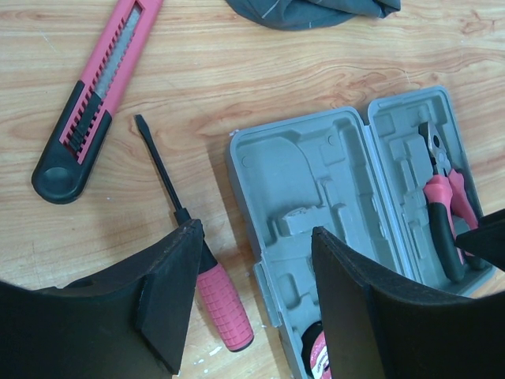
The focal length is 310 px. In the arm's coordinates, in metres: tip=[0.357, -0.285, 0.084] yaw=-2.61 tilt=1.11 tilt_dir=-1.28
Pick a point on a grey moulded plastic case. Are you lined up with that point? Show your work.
Grey moulded plastic case: pixel (344, 175)
Spot straight below the gripper: (212, 235)
Error right in the image ≈ 0.111 m
Error up in the image ≈ 0.054 m
Image right, in the arm's axes = (cos(yaw), sin(yaw)) = (cos(-2.61), sin(-2.61)) = (-0.862, -0.507)
Image up, in the arm's axes = (-sin(yaw), cos(yaw)) = (0.507, -0.862)
Move = error right × image right + error up × image up = 0.111 × (-0.862, -0.507) + 0.054 × (0.507, -0.862) = (-0.068, -0.103) m
Goal = tip + move = (0.357, -0.285) + (-0.068, -0.103) = (0.289, -0.388) m
Distance to move = √((-0.068)² + (-0.103)²) = 0.123 m
Lined up (within 0.02 m)? 0.123 ≥ 0.02, so no
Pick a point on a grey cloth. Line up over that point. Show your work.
Grey cloth: pixel (285, 15)
Spot straight below the gripper: (212, 235)
Error right in the image ≈ 0.041 m
Error up in the image ≈ 0.168 m
Image right, in the arm's axes = (cos(yaw), sin(yaw)) = (cos(-2.61), sin(-2.61)) = (-0.862, -0.507)
Image up, in the arm's axes = (-sin(yaw), cos(yaw)) = (0.507, -0.862)
Move = error right × image right + error up × image up = 0.041 × (-0.862, -0.507) + 0.168 × (0.507, -0.862) = (0.050, -0.166) m
Goal = tip + move = (0.357, -0.285) + (0.050, -0.166) = (0.407, -0.451) m
Distance to move = √(0.050² + (-0.166)²) = 0.173 m
Lined up to begin with (within 0.02 m)? 0.173 ≥ 0.02, so no
